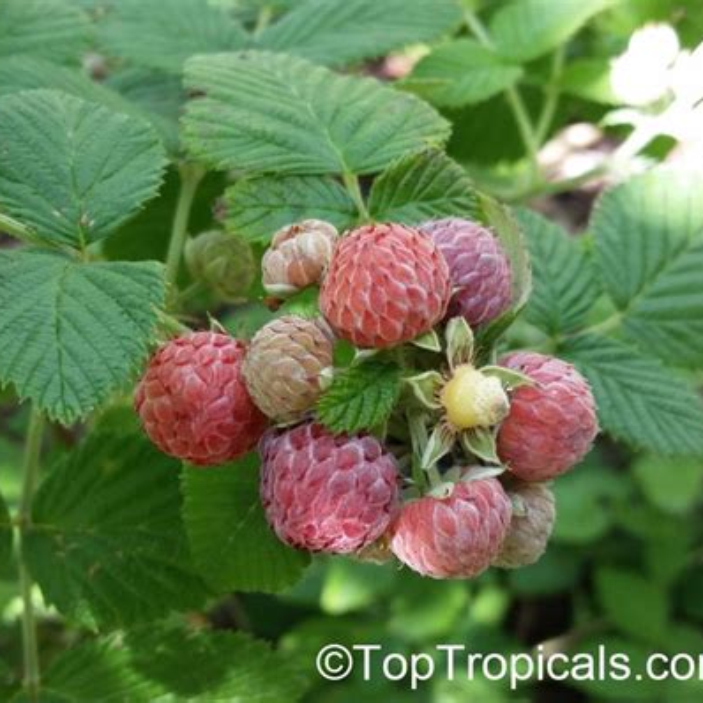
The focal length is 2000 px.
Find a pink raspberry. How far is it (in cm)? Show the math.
Position in the image: (327, 488)
Edge pixels: (264, 465), (393, 513)
Span in the image = sqrt((393 - 264)**2 + (513 - 465)**2) = 138 px
True span ~ 1.9 cm
Depth = focal length * true span / span in the image = 2000 * 1.9 / 138 = 27.5 cm
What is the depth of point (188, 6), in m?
0.404
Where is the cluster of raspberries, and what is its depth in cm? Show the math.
Position in the image: (362, 468)
Edge pixels: (165, 345), (578, 461)
Span in the image = sqrt((578 - 165)**2 + (461 - 345)**2) = 429 px
True span ~ 5.8 cm
Depth = focal length * true span / span in the image = 2000 * 5.8 / 429 = 27.0 cm
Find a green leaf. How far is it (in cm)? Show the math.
Position in the image: (299, 119)
Edge pixels: (189, 105), (447, 133)
Span in the image = sqrt((447 - 189)**2 + (133 - 105)**2) = 260 px
True span ~ 4.4 cm
Depth = focal length * true span / span in the image = 2000 * 4.4 / 260 = 33.8 cm
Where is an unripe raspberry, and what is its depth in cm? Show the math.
Position in the image: (198, 400)
Edge pixels: (175, 340), (221, 461)
Span in the image = sqrt((221 - 175)**2 + (461 - 340)**2) = 129 px
True span ~ 1.8 cm
Depth = focal length * true span / span in the image = 2000 * 1.8 / 129 = 27.9 cm
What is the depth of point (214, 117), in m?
0.334
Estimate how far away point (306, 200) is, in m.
0.324
